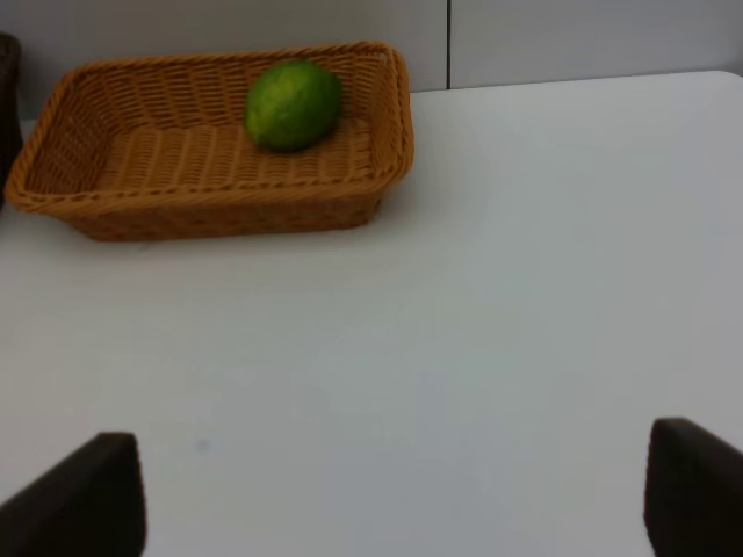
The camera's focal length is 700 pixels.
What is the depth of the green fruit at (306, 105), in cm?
58.8
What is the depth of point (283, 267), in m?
0.523
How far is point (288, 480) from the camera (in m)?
0.404
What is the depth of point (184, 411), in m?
0.443
